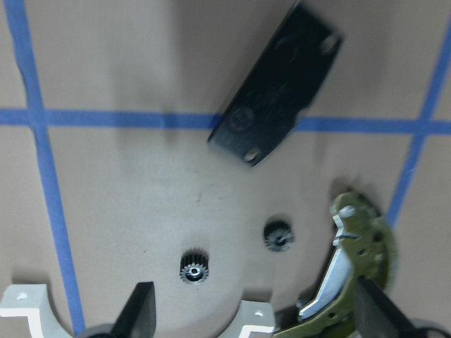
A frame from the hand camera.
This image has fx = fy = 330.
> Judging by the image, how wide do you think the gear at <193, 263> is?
about 0.020m
